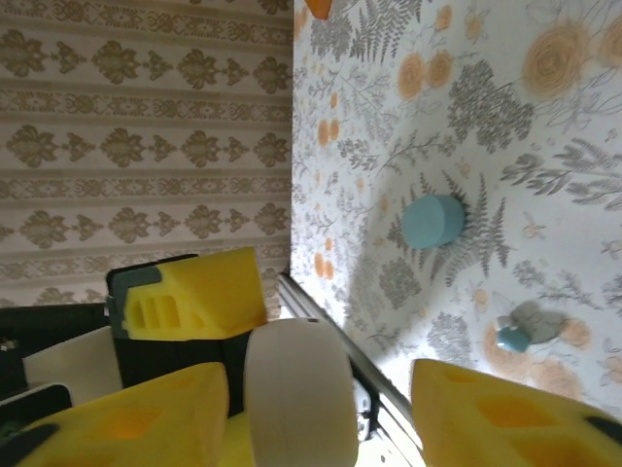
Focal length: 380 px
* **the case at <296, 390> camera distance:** 86 mm
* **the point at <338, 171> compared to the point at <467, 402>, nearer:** the point at <467, 402>
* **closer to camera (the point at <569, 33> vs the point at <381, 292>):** the point at <569, 33>
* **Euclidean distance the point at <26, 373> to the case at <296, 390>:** 126 mm
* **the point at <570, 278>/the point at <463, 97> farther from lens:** the point at <463, 97>
